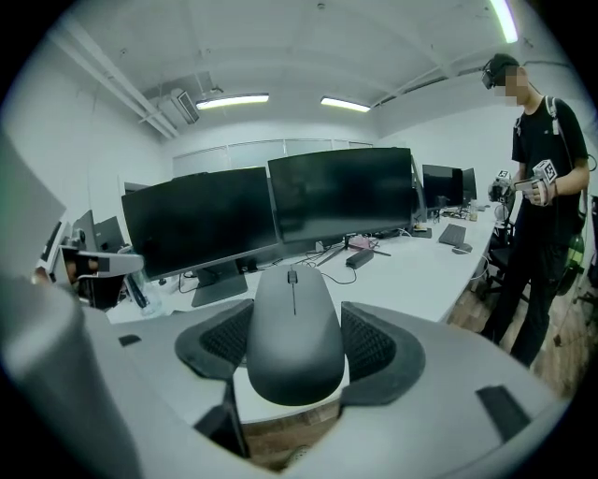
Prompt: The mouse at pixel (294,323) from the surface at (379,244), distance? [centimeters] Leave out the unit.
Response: 75.0

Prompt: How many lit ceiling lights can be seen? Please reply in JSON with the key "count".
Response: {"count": 3}

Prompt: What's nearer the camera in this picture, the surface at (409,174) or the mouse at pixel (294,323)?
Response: mouse at pixel (294,323)

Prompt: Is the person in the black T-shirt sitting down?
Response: No, they're standing.

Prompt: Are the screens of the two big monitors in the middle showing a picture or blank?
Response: Both screens are dark and blank.

